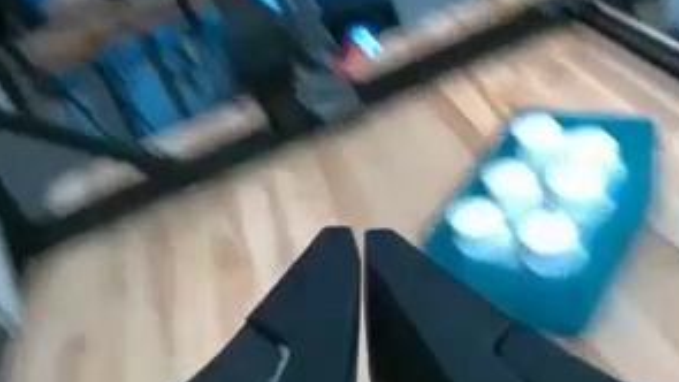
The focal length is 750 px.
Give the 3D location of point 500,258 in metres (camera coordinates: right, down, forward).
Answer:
(0.118, 0.049, 0.562)

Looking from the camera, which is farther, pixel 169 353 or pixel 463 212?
pixel 169 353

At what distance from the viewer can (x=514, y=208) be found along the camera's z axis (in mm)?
567

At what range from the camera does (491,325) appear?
7.6 cm

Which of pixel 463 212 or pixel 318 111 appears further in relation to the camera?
pixel 318 111

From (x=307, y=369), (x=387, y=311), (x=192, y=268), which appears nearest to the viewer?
(x=307, y=369)

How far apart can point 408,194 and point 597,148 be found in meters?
0.21

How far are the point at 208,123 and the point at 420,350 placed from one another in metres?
0.99

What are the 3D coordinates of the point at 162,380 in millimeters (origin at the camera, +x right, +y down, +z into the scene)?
(-153, 163, 649)

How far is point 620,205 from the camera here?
538 mm

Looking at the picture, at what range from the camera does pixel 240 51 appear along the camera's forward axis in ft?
2.74

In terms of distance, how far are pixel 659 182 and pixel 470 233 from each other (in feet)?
0.62

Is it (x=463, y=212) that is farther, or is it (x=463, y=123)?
(x=463, y=123)

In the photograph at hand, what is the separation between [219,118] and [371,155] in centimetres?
30.6

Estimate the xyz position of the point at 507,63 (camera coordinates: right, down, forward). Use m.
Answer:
(0.197, -0.151, 0.884)

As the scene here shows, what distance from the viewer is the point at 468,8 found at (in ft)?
3.40

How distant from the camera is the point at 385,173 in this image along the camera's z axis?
0.79 metres

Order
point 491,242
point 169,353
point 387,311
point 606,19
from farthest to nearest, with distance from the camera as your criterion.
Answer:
point 606,19 > point 169,353 > point 491,242 > point 387,311

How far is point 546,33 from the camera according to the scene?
2.991 feet

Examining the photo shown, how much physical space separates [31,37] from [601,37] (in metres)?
1.48

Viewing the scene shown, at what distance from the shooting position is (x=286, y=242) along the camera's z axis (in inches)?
29.52

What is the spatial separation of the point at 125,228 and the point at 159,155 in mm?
97

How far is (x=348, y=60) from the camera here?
39.71 inches
